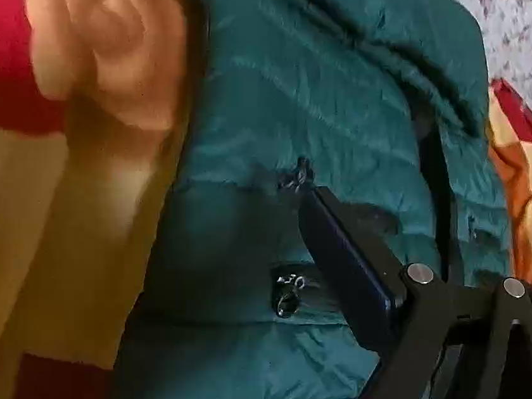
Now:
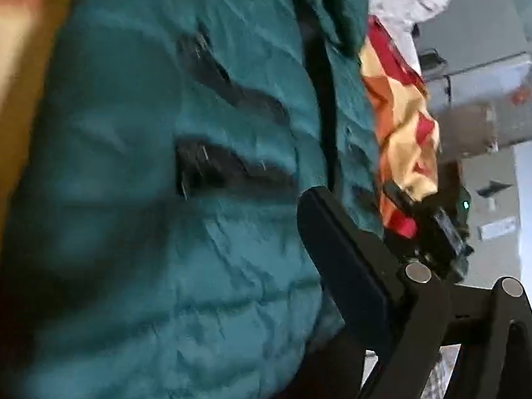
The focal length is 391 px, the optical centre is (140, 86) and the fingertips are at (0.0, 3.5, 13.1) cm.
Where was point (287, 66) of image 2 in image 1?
[399, 170]
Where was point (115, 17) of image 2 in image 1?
[215, 173]
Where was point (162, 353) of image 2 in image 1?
out of view
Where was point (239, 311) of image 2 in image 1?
out of view
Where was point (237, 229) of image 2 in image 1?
[332, 338]
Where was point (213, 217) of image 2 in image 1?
[306, 329]
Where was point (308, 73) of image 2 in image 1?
[422, 172]
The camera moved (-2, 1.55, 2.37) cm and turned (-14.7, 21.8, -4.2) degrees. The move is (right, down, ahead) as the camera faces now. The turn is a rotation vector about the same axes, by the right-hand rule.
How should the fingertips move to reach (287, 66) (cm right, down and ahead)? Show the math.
Same point in image 1: (399, 170)
Lens distortion: too large to triangulate
Depth ≈ 23.8 cm
Right of the camera ≈ 9.5 cm
Down from the camera ≈ -1.3 cm
Offset = (right, down, depth) − fingertips = (9.5, -1.3, 23.8) − (0.0, 3.5, 13.1) = (9.5, -4.8, 10.7) cm
If I closed now, would that point be between the fingertips? no
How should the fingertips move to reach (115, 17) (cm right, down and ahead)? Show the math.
Same point in image 1: (215, 173)
Lens distortion: small
Corrected for the turn = (215, 173) rotated by (14.7, -21.8, 4.2) degrees = (61, 70)
Parallax in x = 61 − 115 = -54 px
Pixels from centre = 61 − 140 = -79 px
Depth = (focal length × move right − pixels from centre × move ahead) / parallax = (391 × (-2) − (-79) × 2.37) / (-54) = (-782 − (-187.23)) / (-54) = -594.77 / (-54) = 11.0 cm
Right of the camera = (x − centre x) × depth / focal length = (115 − 140) × 11.0 / 391 = -0.7 cm
Down from the camera = (y − centre y) × depth / focal length = (17 − 86) × 11.0 / 391 = -1.9 cm
Offset = (right, down, depth) − fingertips = (-0.7, -1.9, 11.0) − (0.0, 3.5, 13.1) = (-0.7, -5.4, -2.1) cm
If I closed now, would that point be between the fingertips? no
